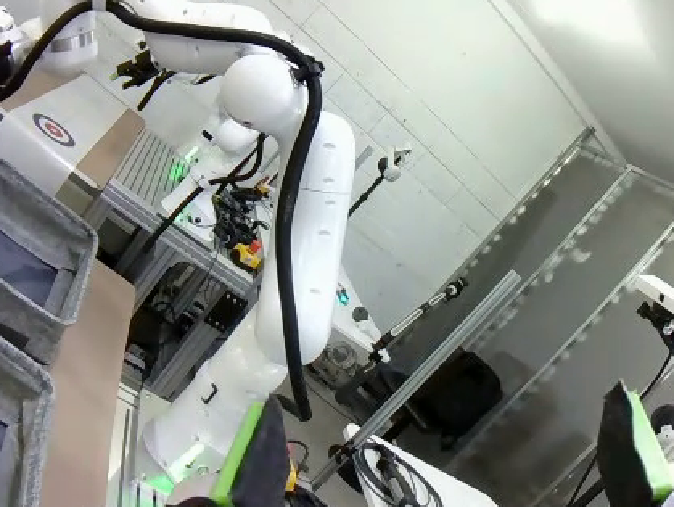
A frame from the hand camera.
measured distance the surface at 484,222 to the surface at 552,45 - 1335 mm
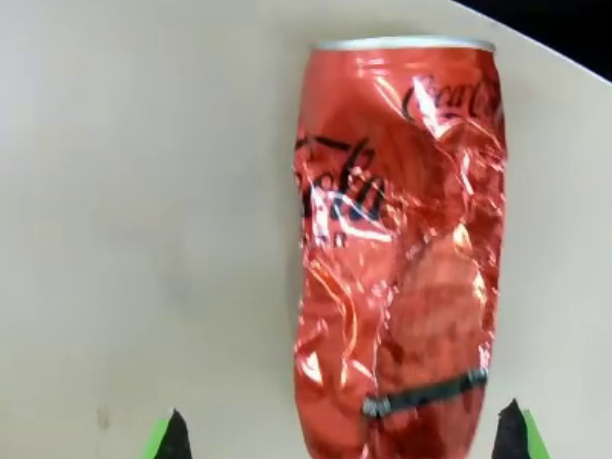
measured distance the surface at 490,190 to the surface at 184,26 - 103 mm
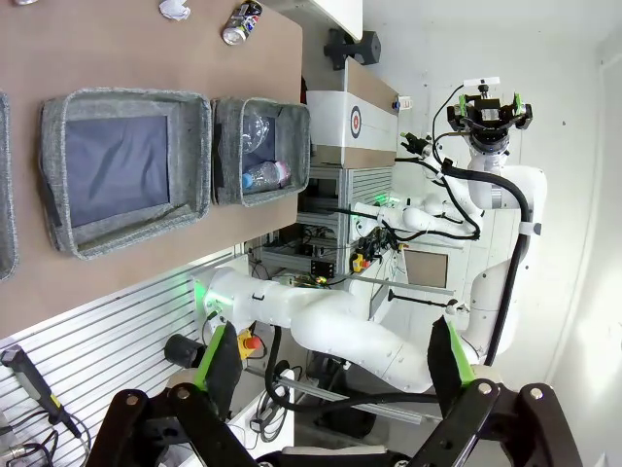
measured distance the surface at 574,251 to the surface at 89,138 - 3607 mm
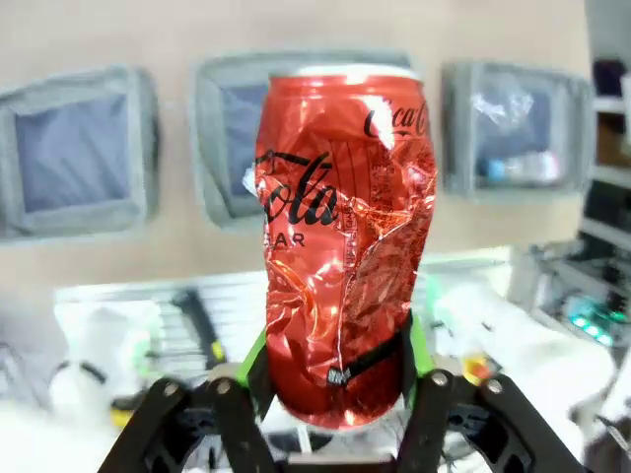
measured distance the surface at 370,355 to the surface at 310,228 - 48 mm
